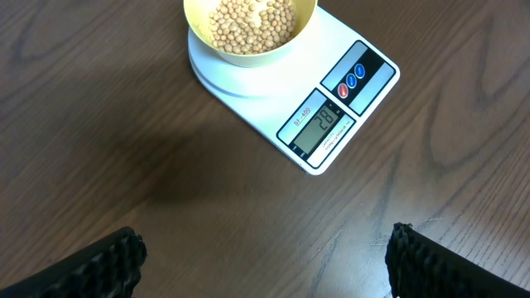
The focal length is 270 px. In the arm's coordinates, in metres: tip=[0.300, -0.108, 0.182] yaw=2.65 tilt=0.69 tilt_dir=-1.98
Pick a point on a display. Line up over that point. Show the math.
Display: at (322, 127)
Where the gripper would land: (276, 223)
Error right in the picture ≈ 0.046 m
Error up in the picture ≈ 0.097 m
Picture right, in the arm's axes = (cos(yaw), sin(yaw)) = (cos(2.65), sin(2.65)) = (-0.882, 0.472)
Picture up, in the arm's axes = (-sin(yaw), cos(yaw)) = (-0.472, -0.882)
Move = error right × picture right + error up × picture up = 0.046 × (-0.882, 0.472) + 0.097 × (-0.472, -0.882) = (-0.086, -0.064) m
New position = tip + move = (0.300, -0.108) + (-0.086, -0.064) = (0.214, -0.172) m
Distance to move = √((-0.086)² + (-0.064)²) = 0.107 m
Already lined up (within 0.02 m)? 0.107 ≥ 0.02, so no
